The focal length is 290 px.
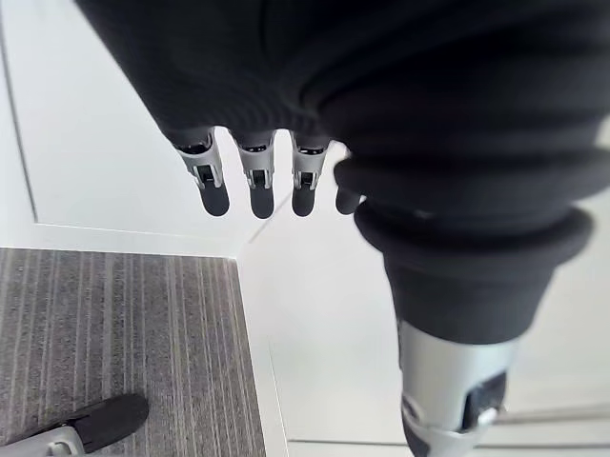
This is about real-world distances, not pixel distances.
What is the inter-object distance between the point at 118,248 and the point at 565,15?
709 millimetres

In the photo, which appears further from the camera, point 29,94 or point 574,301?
point 29,94

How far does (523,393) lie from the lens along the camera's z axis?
0.246m

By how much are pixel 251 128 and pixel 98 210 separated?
1.667ft

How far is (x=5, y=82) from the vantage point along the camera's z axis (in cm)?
24.8

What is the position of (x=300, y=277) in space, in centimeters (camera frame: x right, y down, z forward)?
(-2.1, 7.7, 54.3)

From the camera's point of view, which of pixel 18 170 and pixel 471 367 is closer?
pixel 471 367

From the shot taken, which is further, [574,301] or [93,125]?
[93,125]

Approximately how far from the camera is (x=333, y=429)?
0.452 metres

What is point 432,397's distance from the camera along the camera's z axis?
0.068m

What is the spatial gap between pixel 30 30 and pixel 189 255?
0.510m

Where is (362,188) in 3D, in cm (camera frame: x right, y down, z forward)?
(1.2, -1.1, 6.6)

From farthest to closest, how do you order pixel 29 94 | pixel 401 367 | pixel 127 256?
pixel 127 256 → pixel 29 94 → pixel 401 367

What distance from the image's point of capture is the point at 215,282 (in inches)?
26.77

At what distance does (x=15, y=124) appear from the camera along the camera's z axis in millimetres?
292

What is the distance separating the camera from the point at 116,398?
48.7 cm

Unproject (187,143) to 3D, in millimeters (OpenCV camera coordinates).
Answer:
(-49, -37, 115)

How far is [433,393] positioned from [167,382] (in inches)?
24.01

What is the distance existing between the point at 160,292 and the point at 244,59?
2.112ft

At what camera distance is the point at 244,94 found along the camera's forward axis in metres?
0.073

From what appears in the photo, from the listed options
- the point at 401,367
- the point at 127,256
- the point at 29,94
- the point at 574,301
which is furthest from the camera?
the point at 127,256

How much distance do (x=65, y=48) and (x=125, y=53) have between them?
26.0 centimetres

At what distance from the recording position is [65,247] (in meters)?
0.550
